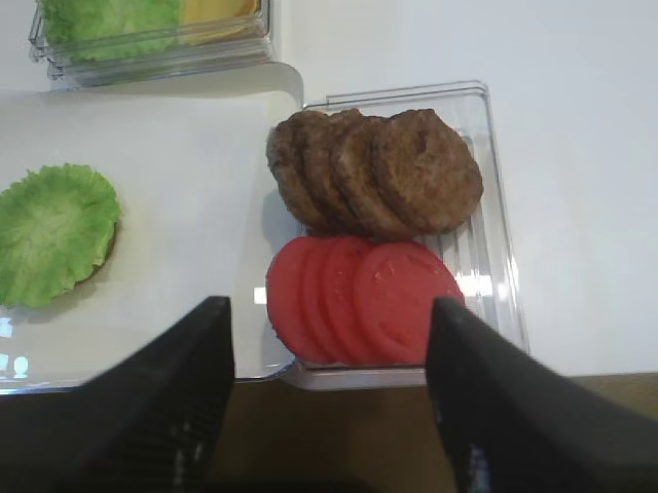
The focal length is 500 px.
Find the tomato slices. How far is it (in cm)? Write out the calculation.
Location: (360, 299)
Edge pixels: (363, 366), (366, 241)
Size in the image = √((366 − 363)² + (366 − 241)²) = 125 px
Physical size ≈ 8.0 cm
Distance = focal length × physical size / size in the image = 500 × 8.0 / 125 = 32.0 cm
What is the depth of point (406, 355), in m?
0.30
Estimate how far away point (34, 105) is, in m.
0.46
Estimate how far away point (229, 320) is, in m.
0.12
